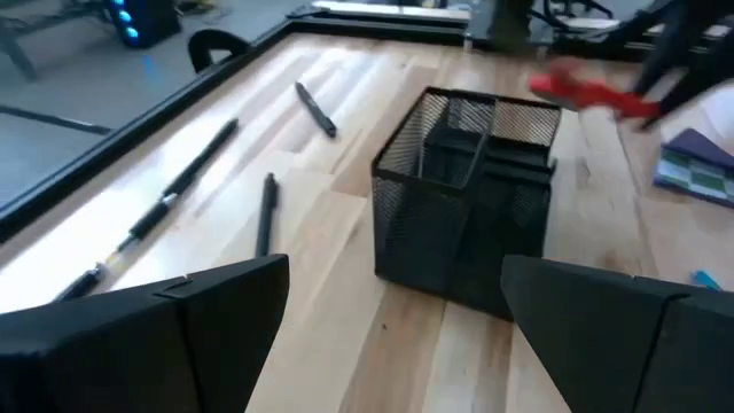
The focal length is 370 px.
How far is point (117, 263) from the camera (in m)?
0.29
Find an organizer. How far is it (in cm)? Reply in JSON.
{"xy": [460, 228], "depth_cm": 21.8}
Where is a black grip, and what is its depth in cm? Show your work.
Location: (156, 212)
Edge pixels: (134, 236), (166, 204)
Apparent size = √((166 − 134)² + (236 − 204)²) = 45 px
Actual size ≈ 3.7 cm
Distance from the camera = focal length × actual size ÷ apparent size = 370 × 3.7 ÷ 45 = 30.4 cm
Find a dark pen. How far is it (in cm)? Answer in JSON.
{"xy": [87, 281], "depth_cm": 27.1}
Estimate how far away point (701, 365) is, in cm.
5.6
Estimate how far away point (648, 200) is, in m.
0.32
